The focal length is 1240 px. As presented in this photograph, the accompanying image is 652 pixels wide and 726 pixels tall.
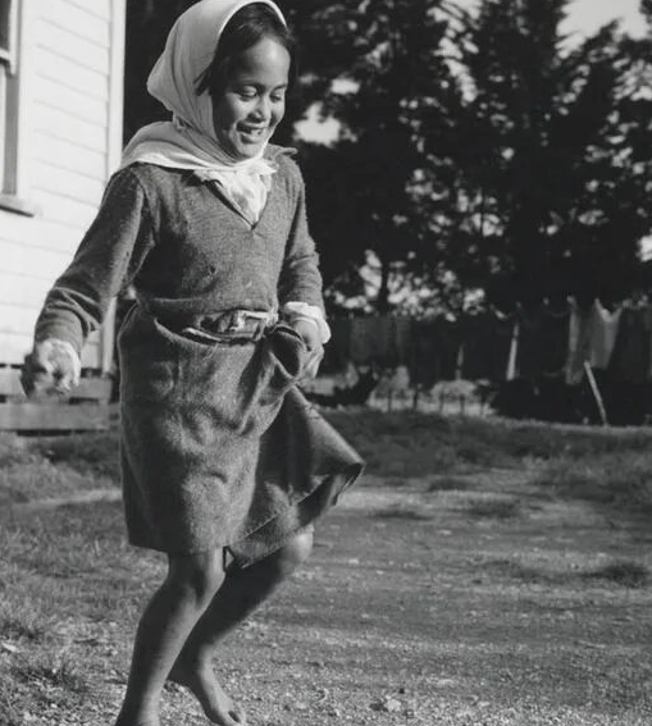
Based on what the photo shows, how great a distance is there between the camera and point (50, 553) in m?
4.79

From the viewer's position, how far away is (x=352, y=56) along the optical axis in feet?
89.6

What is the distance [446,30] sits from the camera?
27356mm

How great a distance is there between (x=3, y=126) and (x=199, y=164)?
19.4 ft

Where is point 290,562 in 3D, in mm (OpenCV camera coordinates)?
(-80, 447, 2756)

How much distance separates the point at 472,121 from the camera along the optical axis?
25.8 meters

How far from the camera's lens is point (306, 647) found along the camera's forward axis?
3.77 metres

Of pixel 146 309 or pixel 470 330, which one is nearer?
pixel 146 309

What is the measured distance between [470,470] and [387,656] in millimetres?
4835

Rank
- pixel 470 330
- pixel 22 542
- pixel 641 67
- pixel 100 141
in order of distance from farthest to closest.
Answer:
pixel 641 67 → pixel 470 330 → pixel 100 141 → pixel 22 542

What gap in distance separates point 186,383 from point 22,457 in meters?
5.31

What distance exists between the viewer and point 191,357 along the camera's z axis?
257 cm

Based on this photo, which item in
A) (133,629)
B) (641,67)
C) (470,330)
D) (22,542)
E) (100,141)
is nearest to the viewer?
(133,629)

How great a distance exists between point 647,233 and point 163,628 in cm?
2340

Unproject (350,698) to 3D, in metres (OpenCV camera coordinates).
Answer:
(0.06, 0.88, 3.22)

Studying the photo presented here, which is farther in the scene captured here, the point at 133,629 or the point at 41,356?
the point at 133,629

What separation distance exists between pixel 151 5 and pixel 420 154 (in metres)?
7.11

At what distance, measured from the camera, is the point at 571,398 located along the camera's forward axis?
1770 cm

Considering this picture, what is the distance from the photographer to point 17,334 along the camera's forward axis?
8.49 metres

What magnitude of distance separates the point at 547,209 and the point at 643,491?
1795 cm

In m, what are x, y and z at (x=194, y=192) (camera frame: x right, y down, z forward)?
(-0.28, -0.36, 2.65)

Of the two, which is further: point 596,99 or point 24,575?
point 596,99

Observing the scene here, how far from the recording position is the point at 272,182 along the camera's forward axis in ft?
9.24
